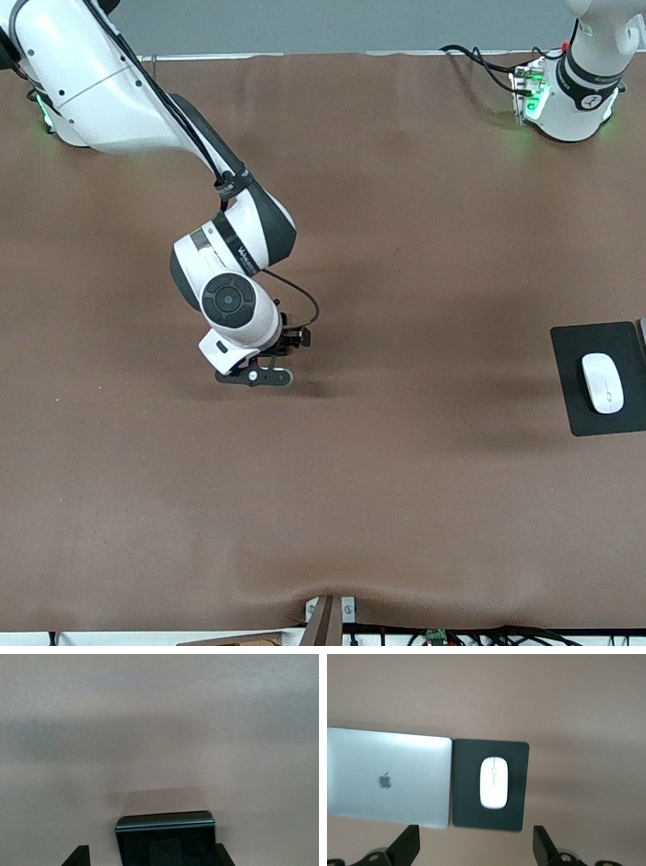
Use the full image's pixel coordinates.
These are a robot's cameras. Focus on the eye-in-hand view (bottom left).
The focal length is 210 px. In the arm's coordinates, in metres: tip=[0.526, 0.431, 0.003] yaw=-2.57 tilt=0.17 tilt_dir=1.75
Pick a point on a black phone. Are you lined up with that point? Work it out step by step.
Black phone: at (166, 858)
Going straight down, the gripper lands at: (151, 847)
Gap right in the image ≈ 0.013 m
Gap up in the image ≈ 0.000 m
Image right, in the arm's axes = (cos(yaw), sin(yaw)) = (cos(-2.57), sin(-2.57)) = (-0.841, -0.541)
Image up, in the arm's axes = (-sin(yaw), cos(yaw)) = (0.541, -0.841)
Move = gap right * image right + gap up * image up = 0.013 * (-0.841, -0.541) + 0.000 * (0.541, -0.841) = (-0.011, -0.007) m
Target = tip + move = (0.526, 0.431) + (-0.011, -0.007) = (0.515, 0.424) m
Distance to move = sqrt((-0.011)^2 + (-0.007)^2) = 0.013 m
Lined up (within 0.02 m)? 0.013 < 0.02, so yes
